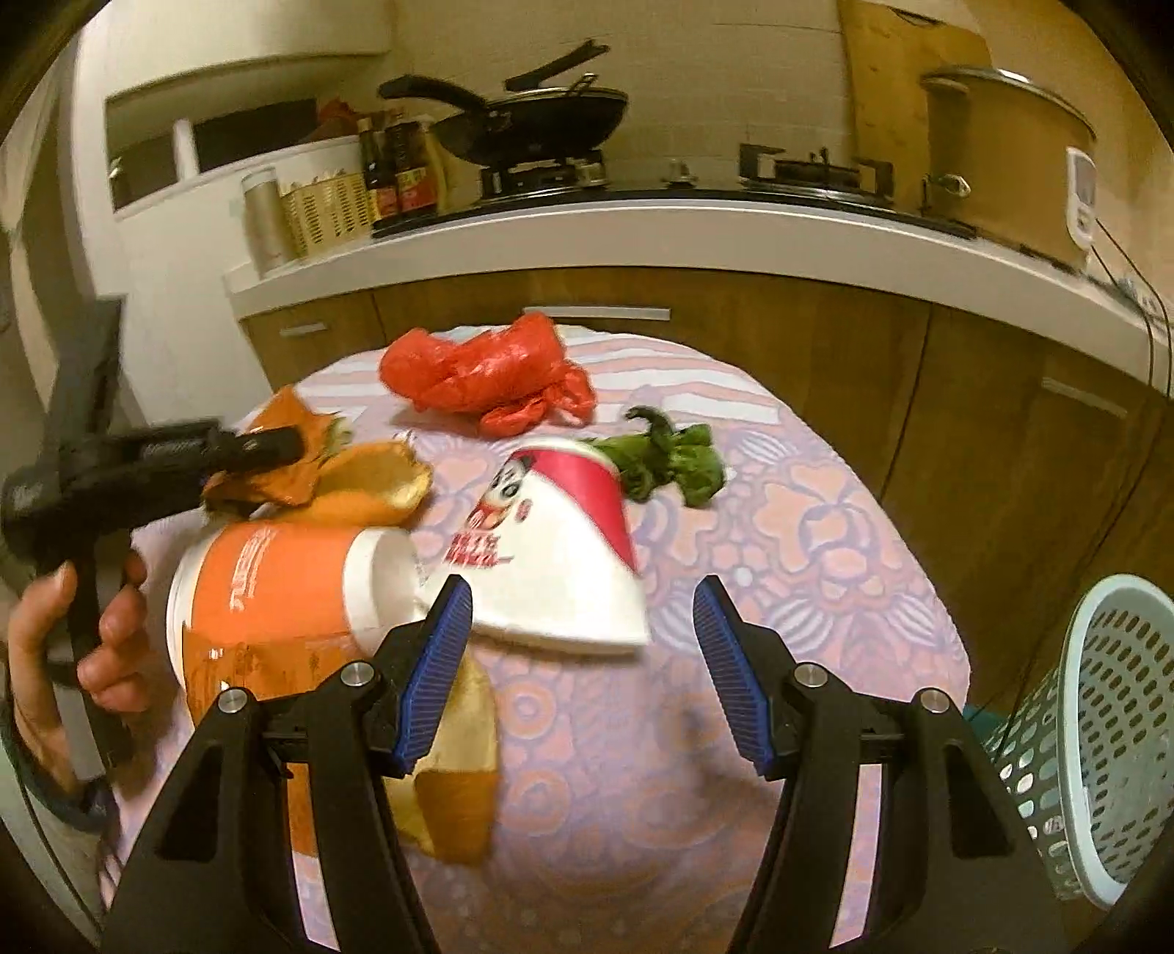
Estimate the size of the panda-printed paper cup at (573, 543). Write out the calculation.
Actual size ≈ 7.6 cm
Edge pixels: (521, 643), (614, 466)
Size in the image = √((614 - 521)² + (643 - 466)²) = 200 px
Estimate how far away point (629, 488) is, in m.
0.211
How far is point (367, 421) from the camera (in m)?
0.305
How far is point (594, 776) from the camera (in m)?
0.121
